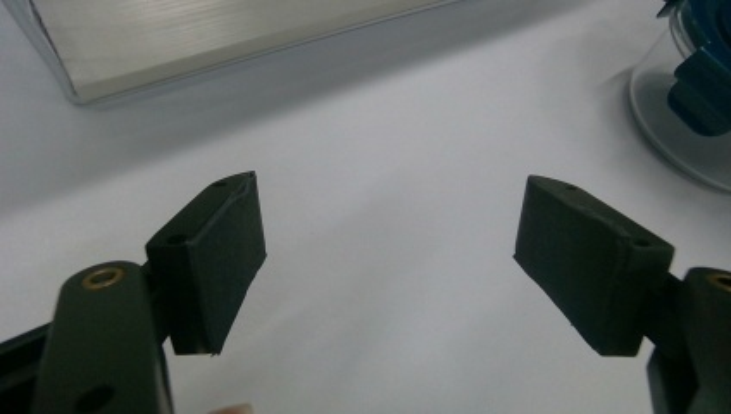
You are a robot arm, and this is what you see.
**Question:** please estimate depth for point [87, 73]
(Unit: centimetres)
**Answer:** 18.3

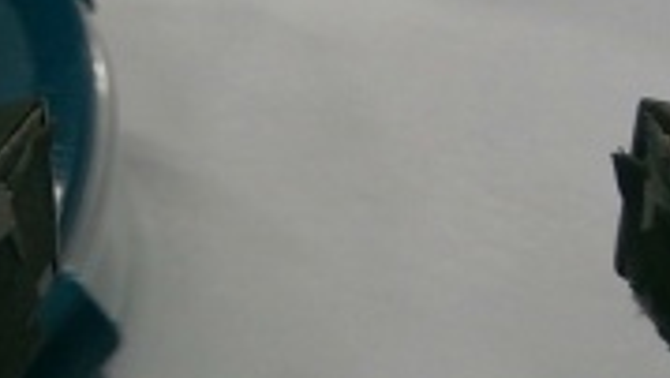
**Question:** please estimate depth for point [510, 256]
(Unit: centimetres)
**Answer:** 18.8

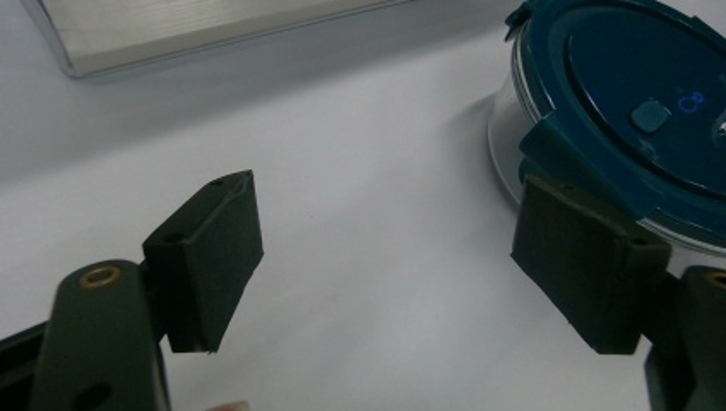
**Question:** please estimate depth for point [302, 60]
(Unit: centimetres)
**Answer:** 22.0

